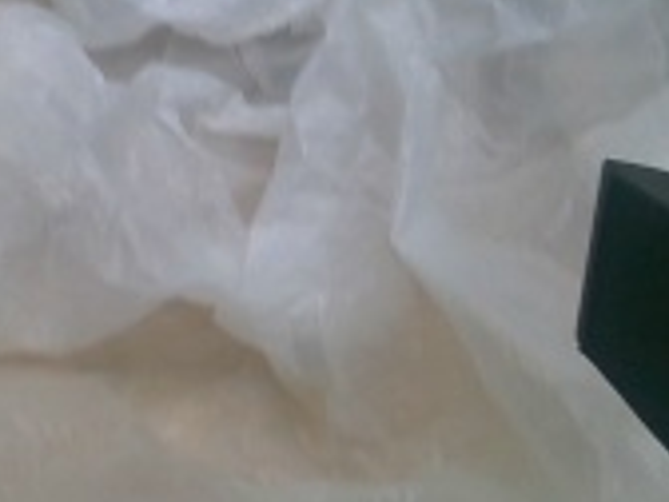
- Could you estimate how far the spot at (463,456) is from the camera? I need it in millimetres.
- It's about 180 millimetres away.
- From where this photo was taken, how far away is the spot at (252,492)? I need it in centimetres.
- I'd say 17.4 centimetres.
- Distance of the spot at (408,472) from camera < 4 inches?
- No
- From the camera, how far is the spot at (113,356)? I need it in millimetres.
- It's about 184 millimetres away.
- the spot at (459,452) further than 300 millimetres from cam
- No
